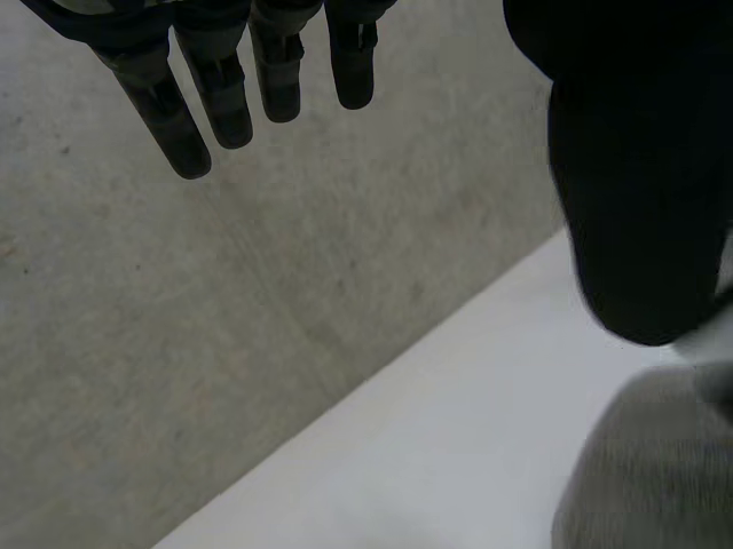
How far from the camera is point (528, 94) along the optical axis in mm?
923

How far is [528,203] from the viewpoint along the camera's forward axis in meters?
0.894

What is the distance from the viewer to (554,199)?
0.926 metres

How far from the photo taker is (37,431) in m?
0.531

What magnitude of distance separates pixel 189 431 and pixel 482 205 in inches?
24.43

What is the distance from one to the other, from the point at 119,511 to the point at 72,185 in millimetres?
417

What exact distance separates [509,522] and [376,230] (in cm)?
51.4

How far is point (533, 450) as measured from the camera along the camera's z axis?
0.353m

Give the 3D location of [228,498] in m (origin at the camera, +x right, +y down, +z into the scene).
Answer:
(-0.181, 0.286, 0.580)

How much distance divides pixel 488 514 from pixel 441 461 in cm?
8.8

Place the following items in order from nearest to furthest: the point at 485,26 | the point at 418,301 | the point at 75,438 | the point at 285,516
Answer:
the point at 285,516 < the point at 75,438 < the point at 418,301 < the point at 485,26

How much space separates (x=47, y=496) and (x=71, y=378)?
0.139 meters

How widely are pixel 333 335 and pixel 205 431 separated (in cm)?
22.5

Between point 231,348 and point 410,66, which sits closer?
point 231,348

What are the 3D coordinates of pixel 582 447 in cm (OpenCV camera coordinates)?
(15.5, 12.3, 32.3)

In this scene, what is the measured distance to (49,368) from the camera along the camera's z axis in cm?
54.2

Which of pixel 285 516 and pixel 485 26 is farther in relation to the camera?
pixel 485 26

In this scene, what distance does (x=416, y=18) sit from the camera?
2.692 ft

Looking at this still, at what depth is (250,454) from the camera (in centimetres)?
63.0

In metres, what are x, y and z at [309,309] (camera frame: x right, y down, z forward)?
(-0.088, 0.047, 0.687)

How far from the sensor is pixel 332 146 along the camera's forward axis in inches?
28.62

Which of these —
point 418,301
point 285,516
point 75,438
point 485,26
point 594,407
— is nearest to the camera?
point 594,407

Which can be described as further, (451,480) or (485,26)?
(485,26)
